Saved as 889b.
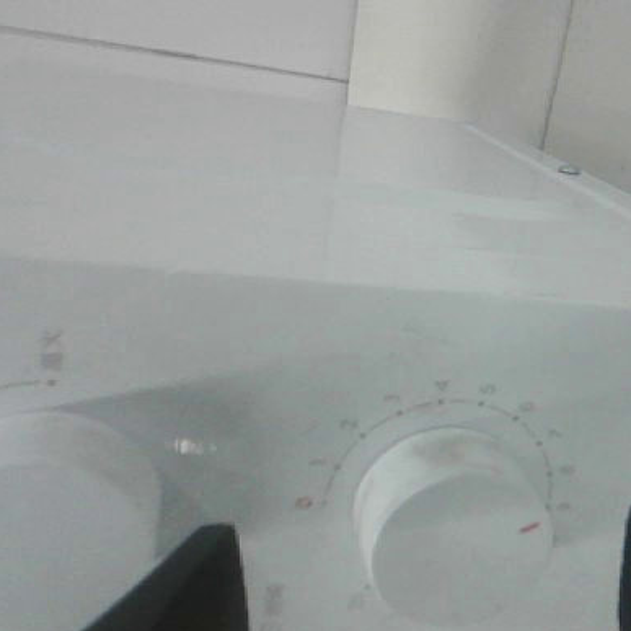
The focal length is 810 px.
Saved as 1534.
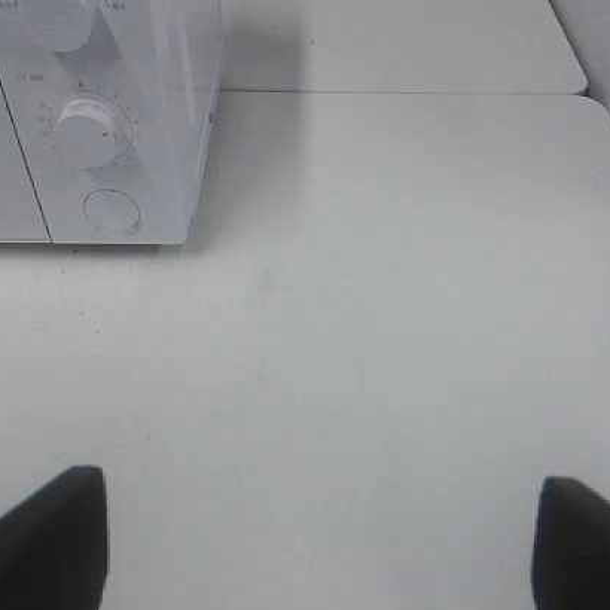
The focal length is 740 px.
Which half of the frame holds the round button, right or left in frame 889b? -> right
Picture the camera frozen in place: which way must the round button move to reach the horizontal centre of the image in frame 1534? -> right
